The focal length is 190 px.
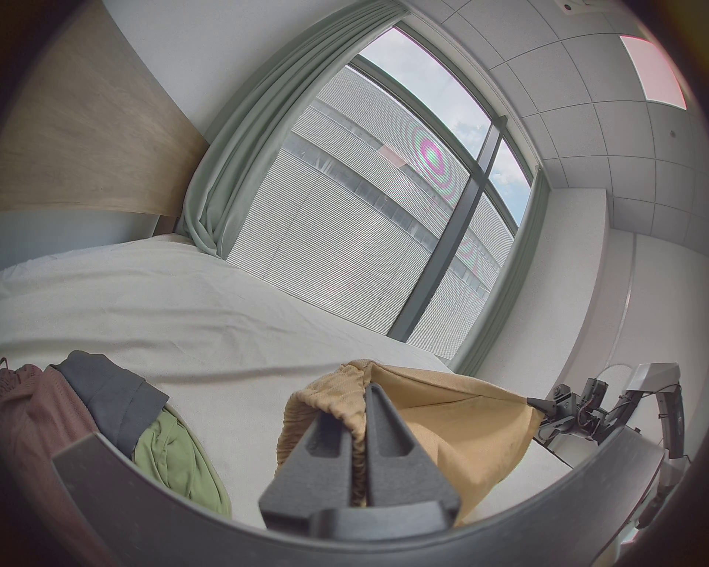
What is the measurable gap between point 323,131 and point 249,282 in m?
0.959

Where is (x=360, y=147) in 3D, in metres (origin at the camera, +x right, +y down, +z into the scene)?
(0.043, -0.859, 1.046)

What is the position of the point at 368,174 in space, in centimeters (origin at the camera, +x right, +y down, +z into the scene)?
(9.8, -69.8, 111.2)

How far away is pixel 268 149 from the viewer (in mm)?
775

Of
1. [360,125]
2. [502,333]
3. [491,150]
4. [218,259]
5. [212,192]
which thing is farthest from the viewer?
[502,333]

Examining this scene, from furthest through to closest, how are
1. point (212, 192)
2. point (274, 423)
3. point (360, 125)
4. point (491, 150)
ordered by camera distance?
point (491, 150) → point (360, 125) → point (212, 192) → point (274, 423)

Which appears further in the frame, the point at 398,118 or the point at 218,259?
the point at 398,118

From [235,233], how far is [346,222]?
64.2 centimetres

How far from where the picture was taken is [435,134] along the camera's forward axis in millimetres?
1191

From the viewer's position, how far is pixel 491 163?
4.307ft

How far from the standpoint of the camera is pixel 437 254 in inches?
56.43

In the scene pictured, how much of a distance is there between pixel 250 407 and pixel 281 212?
0.979 meters

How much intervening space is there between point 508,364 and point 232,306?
2.263 meters

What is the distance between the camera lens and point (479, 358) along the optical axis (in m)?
1.638

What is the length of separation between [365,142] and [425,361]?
149.1 cm

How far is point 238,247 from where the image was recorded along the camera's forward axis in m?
0.955

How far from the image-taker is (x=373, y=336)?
1142mm

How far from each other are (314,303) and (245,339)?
777mm

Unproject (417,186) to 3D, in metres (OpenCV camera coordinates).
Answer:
(0.469, -0.707, 1.258)

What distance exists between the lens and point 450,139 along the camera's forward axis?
119.9 cm

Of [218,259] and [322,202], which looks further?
[322,202]

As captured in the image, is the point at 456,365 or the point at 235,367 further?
the point at 456,365

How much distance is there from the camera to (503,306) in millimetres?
1592
